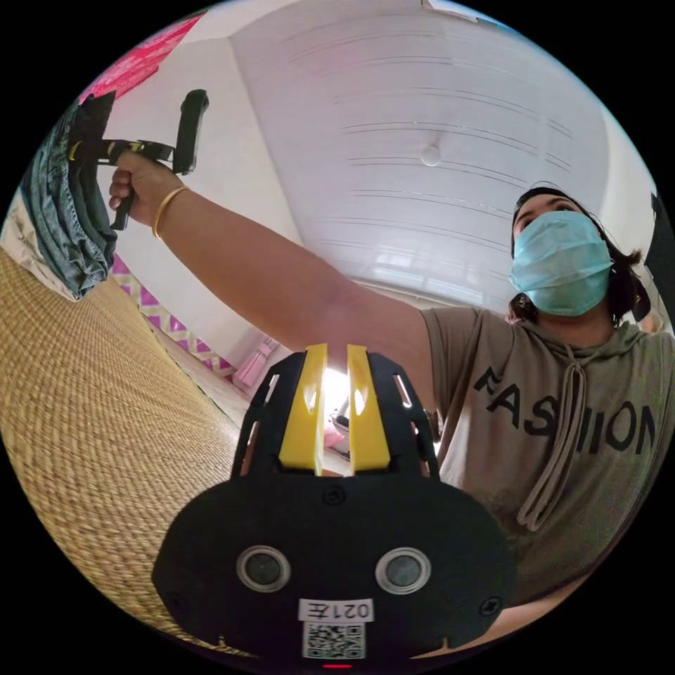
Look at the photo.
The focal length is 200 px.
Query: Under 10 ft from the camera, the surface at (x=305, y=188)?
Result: yes
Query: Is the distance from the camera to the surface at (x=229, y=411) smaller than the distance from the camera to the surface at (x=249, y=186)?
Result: yes
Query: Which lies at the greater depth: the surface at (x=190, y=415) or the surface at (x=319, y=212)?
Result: the surface at (x=319, y=212)
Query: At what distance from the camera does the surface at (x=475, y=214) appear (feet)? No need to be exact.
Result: approx. 5 ft
